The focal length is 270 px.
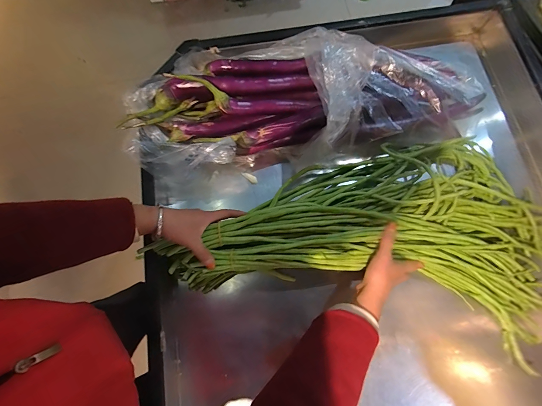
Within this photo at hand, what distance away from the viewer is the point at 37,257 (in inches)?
11.88

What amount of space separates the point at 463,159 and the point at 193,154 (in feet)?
1.704

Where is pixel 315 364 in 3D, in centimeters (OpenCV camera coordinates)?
(4.8, 17.5, 28.9)

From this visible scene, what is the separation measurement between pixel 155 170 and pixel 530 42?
79.5 cm

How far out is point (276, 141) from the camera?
0.519 metres

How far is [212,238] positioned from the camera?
0.422 metres

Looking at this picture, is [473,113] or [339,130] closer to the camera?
[339,130]

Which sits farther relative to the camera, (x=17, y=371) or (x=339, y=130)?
(x=339, y=130)

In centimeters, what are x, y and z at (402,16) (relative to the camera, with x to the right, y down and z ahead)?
(27.9, -39.8, 57.2)

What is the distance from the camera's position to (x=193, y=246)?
0.408 metres

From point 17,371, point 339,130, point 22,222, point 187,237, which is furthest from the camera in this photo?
point 339,130

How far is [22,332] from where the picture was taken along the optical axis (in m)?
0.209

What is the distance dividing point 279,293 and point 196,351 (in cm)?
18.0

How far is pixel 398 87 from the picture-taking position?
19.23 inches

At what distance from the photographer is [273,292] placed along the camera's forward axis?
0.519 meters

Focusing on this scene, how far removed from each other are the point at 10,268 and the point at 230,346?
0.349 meters

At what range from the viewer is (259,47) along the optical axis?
56.0 cm

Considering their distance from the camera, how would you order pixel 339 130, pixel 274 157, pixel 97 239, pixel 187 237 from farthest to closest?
1. pixel 274 157
2. pixel 339 130
3. pixel 187 237
4. pixel 97 239

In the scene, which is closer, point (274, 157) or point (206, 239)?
point (206, 239)

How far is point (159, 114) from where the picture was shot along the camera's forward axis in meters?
0.504

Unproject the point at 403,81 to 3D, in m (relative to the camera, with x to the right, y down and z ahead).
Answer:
(0.243, -0.223, 0.491)

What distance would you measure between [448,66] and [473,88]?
0.068 metres

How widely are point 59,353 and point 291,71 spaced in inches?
20.57
